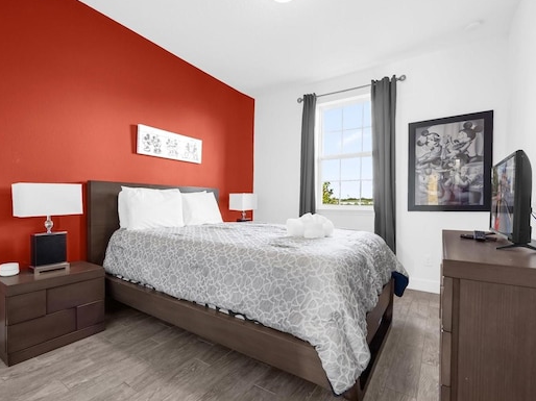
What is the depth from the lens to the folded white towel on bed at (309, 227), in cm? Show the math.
Edge pixels: (285, 226), (334, 226)
Real span parallel to the image plane ~ 39.4 cm
Apparent span = 334 - 285 = 49 px
Focal length ~ 280 px
Depth = focal length * real span / apparent span = 280 * 39.4 / 49 = 225.1 cm
